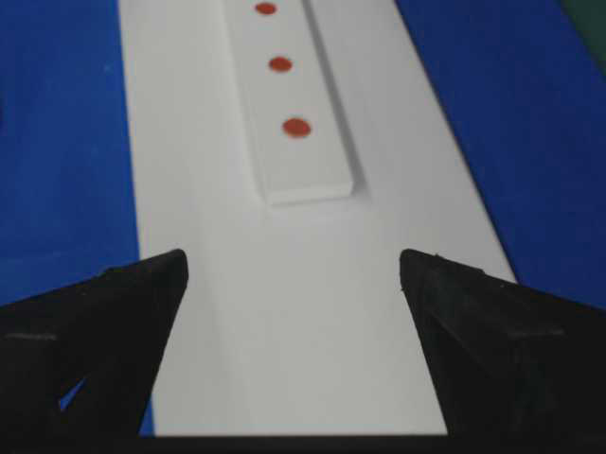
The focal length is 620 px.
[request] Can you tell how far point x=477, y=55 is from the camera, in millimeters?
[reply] Around 489 millimeters.
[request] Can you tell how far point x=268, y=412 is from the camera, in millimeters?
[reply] Around 334 millimeters.
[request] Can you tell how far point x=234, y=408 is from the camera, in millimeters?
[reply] Around 336 millimeters.
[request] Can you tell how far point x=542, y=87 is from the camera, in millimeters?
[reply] Around 467 millimeters.
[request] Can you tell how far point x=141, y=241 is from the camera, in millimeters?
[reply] Around 398 millimeters.
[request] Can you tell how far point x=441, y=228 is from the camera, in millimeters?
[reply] Around 399 millimeters.
